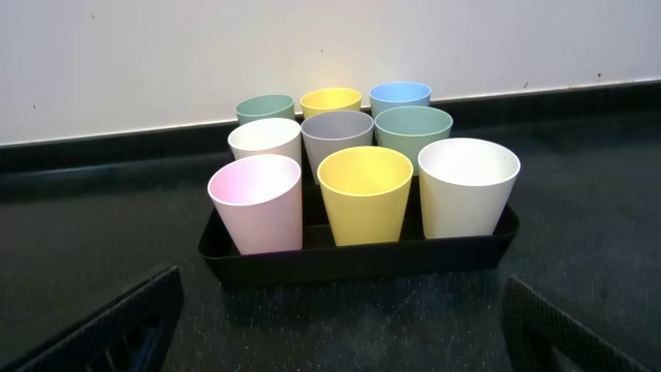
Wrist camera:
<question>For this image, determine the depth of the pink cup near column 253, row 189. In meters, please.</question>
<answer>About 0.357 meters.</answer>
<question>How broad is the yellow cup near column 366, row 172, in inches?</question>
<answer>About 3.0 inches.</answer>
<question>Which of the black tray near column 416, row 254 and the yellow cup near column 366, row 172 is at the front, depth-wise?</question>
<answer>The black tray.</answer>
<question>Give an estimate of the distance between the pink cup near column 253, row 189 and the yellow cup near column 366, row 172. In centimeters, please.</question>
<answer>About 12.3 centimeters.</answer>
